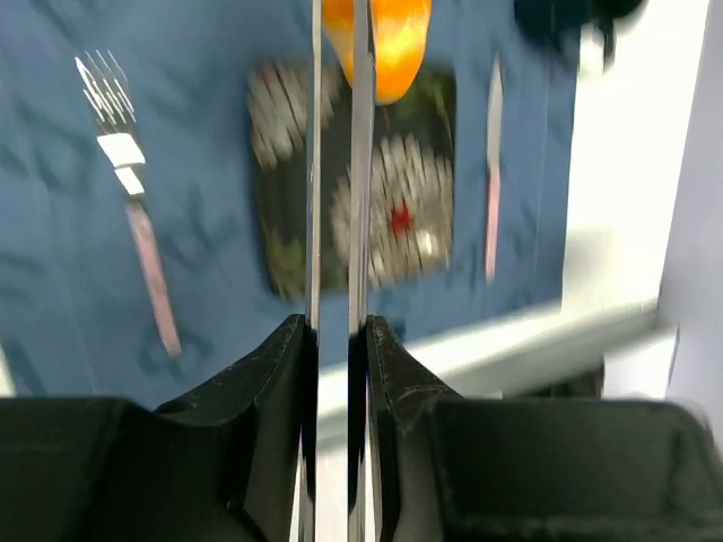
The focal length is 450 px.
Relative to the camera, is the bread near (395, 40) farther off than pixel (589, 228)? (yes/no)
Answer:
no
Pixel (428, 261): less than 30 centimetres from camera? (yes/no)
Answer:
no
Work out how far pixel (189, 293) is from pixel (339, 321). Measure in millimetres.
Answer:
141 millimetres
